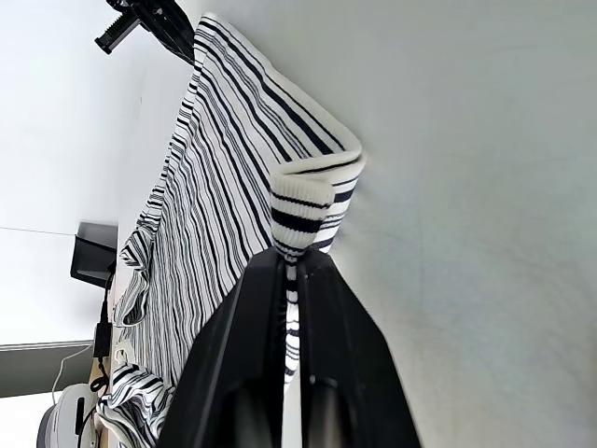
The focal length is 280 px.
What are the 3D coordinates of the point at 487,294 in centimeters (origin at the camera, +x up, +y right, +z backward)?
(-1.6, 5.6, -8.4)

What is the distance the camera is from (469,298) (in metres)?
0.09

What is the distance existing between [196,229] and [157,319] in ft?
0.49

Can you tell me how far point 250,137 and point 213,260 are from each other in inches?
3.70

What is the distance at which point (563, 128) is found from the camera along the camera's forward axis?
0.08 metres

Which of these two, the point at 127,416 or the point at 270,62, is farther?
the point at 127,416

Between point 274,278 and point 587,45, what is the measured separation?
0.10 m

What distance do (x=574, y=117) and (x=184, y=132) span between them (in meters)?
0.32

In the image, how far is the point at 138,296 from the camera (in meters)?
0.41

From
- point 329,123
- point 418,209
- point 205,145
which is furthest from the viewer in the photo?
point 205,145

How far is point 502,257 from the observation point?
0.273ft

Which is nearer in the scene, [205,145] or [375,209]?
[375,209]

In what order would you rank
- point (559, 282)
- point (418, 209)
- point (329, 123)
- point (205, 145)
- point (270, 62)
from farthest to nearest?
point (205, 145) > point (270, 62) > point (329, 123) > point (418, 209) > point (559, 282)

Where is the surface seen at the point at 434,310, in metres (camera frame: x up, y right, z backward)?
(-0.023, 0.043, -0.090)

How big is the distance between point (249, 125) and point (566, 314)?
179 mm

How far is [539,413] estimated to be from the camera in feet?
0.24

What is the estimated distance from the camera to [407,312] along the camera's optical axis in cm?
9.6

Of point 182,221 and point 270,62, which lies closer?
point 270,62

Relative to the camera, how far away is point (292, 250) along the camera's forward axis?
80mm

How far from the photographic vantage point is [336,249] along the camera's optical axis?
0.366 ft

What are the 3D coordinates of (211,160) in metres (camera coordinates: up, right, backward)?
(0.066, -0.074, -0.237)

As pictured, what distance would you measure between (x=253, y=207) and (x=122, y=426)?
322 millimetres

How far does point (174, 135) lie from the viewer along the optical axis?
33.0 centimetres
